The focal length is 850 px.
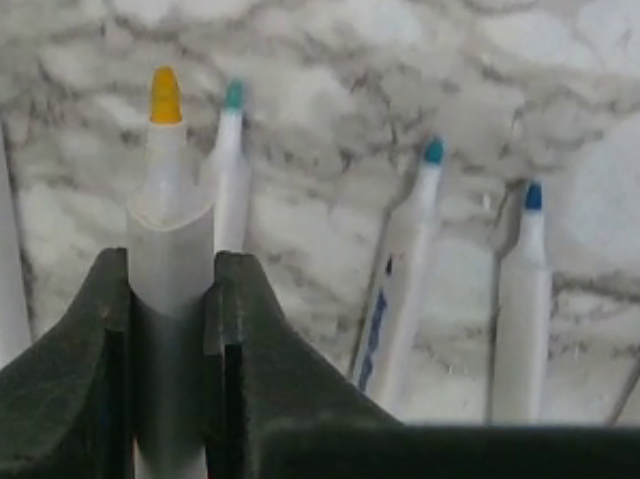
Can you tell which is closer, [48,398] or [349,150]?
[48,398]

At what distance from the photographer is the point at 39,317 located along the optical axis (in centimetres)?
21.6

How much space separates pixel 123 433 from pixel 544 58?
0.150 m

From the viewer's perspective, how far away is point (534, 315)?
218mm

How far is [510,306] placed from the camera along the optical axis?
0.725 feet

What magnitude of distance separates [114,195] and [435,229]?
3.17 inches

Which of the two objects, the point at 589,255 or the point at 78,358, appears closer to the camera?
the point at 78,358

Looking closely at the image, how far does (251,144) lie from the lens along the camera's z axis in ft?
0.685

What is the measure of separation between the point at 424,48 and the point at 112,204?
0.284ft

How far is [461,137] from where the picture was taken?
21.3 centimetres

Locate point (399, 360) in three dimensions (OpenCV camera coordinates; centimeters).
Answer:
(1.9, 3.0, 21.8)

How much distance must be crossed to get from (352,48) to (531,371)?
9.2cm

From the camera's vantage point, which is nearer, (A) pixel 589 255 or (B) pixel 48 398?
(B) pixel 48 398

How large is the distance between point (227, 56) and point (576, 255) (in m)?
0.102

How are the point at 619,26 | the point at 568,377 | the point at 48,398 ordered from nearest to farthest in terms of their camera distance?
the point at 48,398 < the point at 619,26 < the point at 568,377

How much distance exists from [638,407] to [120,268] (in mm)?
156

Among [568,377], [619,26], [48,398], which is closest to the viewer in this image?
[48,398]

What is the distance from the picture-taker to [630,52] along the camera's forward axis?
211 mm

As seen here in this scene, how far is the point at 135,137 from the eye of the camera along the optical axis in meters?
0.206

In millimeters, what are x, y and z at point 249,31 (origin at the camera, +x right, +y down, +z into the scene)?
(-17, -51, 201)

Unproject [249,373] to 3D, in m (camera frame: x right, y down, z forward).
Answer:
(-0.008, 0.014, 0.092)

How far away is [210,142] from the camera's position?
20.8cm

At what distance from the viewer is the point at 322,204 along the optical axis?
0.704 ft
